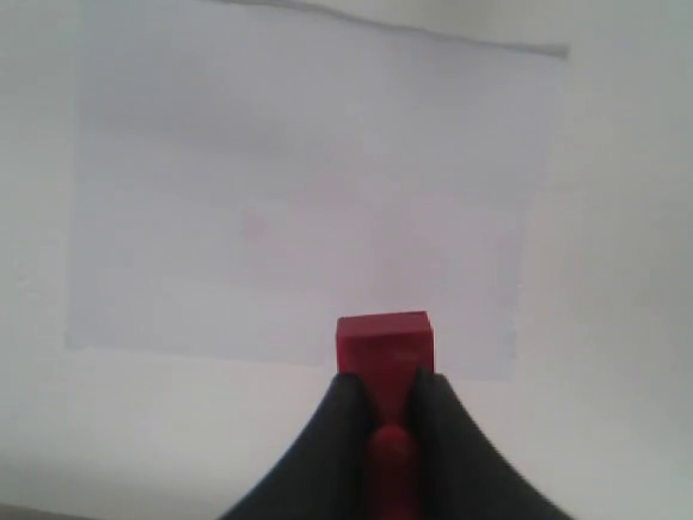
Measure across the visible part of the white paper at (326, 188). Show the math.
Physical size ≈ 13.3 cm
Opposite edges: (77, 168), (529, 206)
Size in the image = √((529 - 77)² + (206 - 168)²) = 454 px
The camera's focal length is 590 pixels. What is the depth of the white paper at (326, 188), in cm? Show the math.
Depth = focal length · physical size / size in the image = 590 · 13.3 / 454 = 17.3 cm
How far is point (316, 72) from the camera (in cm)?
17.0
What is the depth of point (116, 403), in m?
0.180
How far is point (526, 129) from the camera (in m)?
0.179
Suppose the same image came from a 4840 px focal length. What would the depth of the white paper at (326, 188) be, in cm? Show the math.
Depth = focal length · physical size / size in the image = 4840 · 13.3 / 454 = 141.8 cm
